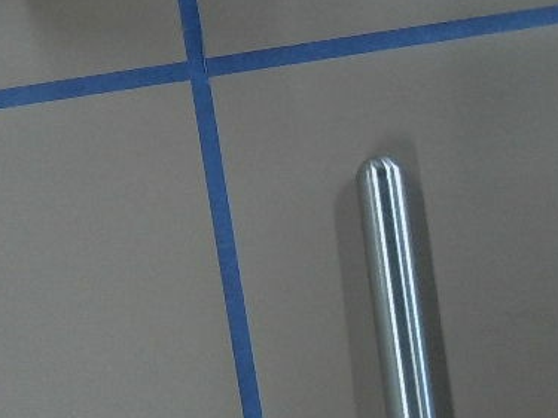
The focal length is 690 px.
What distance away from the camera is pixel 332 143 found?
0.367 meters

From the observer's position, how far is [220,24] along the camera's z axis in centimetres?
36.9

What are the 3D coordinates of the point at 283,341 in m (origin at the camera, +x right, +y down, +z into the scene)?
(0.002, 0.070, 0.359)

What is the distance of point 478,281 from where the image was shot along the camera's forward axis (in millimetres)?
365

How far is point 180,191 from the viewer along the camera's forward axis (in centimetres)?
36.3

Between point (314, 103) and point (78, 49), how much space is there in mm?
126

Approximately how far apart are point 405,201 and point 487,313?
7.6 cm

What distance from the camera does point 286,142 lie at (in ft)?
1.202

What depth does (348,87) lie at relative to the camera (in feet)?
1.212

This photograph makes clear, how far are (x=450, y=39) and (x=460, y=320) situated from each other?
5.81 inches

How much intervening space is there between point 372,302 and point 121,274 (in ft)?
0.431

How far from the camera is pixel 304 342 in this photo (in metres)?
0.359

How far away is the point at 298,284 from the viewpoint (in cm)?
36.1

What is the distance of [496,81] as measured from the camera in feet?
1.221

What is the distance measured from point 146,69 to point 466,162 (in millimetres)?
174

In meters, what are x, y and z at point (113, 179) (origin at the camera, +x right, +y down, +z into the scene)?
(-0.086, -0.015, 0.362)

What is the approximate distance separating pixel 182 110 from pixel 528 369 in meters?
0.228

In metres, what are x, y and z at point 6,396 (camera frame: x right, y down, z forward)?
(-0.142, 0.098, 0.352)
